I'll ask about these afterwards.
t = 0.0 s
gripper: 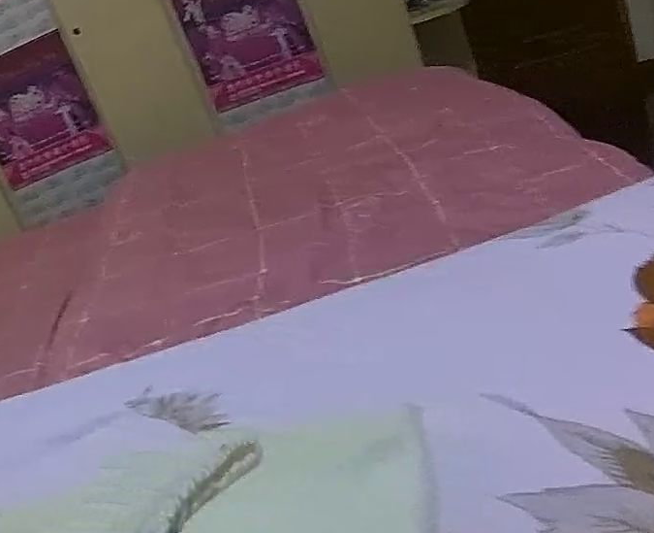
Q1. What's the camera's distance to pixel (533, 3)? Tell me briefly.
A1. Estimated at 2.89 meters.

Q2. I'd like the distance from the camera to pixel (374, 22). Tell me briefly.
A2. Around 2.40 meters.

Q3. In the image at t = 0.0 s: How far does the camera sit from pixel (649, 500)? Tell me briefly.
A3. I'd estimate 0.20 meters.

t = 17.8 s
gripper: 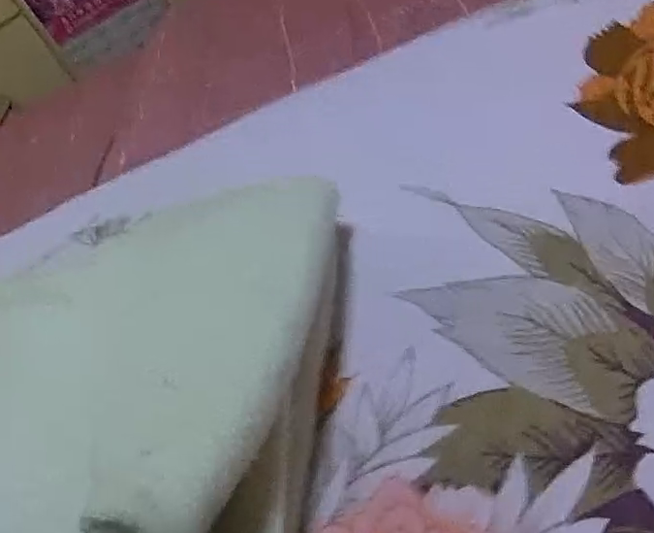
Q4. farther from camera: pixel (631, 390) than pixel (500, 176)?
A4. no

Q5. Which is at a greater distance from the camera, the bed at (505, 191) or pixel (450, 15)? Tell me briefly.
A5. Pixel (450, 15), I'd say.

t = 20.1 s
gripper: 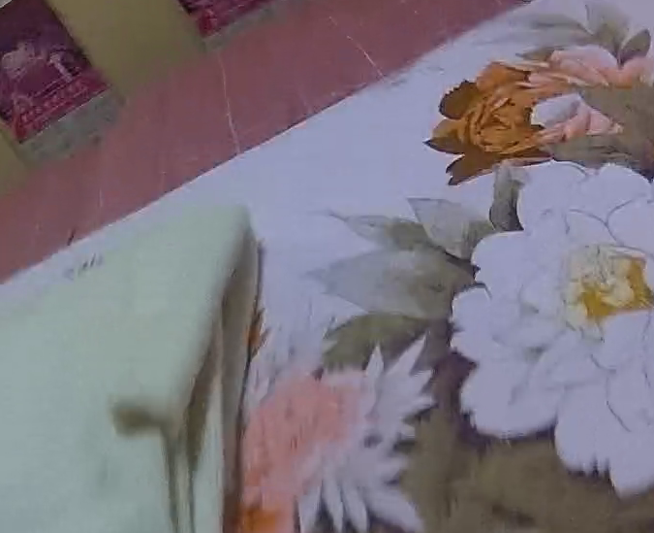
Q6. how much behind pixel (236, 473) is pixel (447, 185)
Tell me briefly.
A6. Pixel (447, 185) sits 0.08 meters further back.

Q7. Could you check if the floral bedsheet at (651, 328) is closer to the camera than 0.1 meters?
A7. no

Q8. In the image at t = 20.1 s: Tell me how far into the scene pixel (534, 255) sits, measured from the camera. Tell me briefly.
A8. 0.26 meters.

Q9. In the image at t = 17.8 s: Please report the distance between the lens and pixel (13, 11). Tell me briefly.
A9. Its depth is about 2.20 meters.

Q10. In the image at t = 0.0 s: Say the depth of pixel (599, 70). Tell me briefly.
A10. It's 3.07 meters away.

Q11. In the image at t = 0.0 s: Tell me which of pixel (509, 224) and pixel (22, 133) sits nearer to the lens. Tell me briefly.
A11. Pixel (509, 224) is nearer the lens.

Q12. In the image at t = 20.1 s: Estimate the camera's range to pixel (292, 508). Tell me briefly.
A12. Its depth is about 0.21 meters.

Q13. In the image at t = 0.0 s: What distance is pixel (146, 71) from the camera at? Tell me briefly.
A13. It's 2.29 meters away.

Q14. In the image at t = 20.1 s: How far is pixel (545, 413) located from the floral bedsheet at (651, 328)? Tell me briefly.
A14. They're about 0.04 meters apart.

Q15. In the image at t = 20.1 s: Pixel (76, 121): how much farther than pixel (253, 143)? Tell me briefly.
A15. That's about 1.17 meters.

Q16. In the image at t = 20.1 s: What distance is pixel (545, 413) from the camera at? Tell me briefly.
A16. I'd say 0.20 meters.

